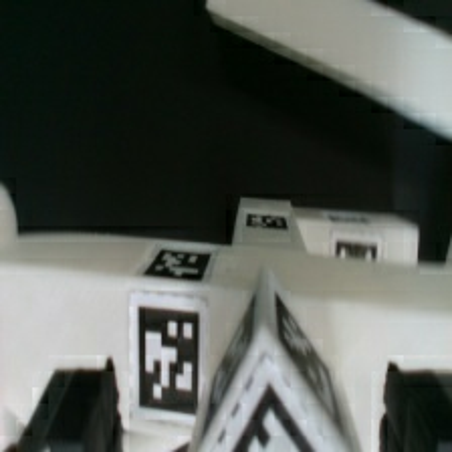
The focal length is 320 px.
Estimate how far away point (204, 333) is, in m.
0.101
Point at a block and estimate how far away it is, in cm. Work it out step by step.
Position in the image: (168, 344)
Edge pixels: (130, 359), (204, 359)
Size in pixels = 204 − 130 = 74 px
Physical size ≈ 2.4 cm
Depth = focal length × physical size ÷ size in pixels = 320 × 2.4 ÷ 74 = 10.4 cm
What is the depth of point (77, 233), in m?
0.208
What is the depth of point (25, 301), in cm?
10.5
